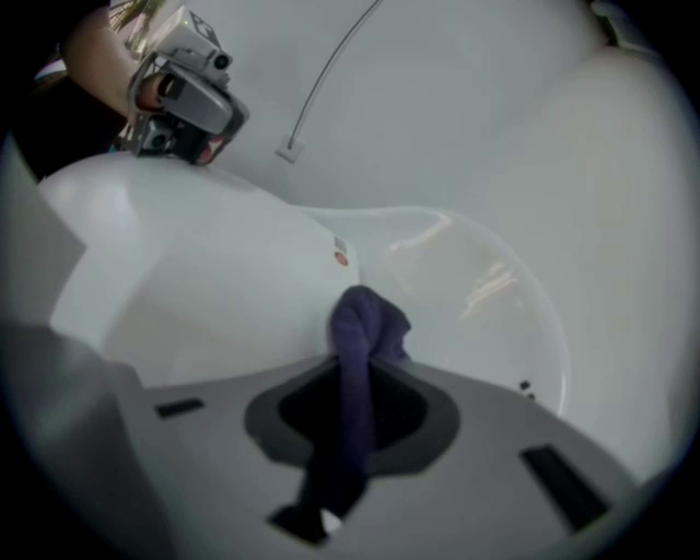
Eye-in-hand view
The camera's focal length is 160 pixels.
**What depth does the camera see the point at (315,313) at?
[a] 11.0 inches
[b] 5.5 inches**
[b] 5.5 inches

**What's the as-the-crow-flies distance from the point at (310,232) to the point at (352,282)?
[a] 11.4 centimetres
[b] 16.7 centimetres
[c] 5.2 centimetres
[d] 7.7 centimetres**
[d] 7.7 centimetres

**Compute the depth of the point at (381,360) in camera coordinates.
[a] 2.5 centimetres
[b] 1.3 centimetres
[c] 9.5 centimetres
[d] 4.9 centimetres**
[c] 9.5 centimetres

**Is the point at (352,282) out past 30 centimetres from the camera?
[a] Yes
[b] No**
[b] No

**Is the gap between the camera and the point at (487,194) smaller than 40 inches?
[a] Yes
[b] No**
[a] Yes

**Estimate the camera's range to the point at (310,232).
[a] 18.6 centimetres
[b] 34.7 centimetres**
[a] 18.6 centimetres

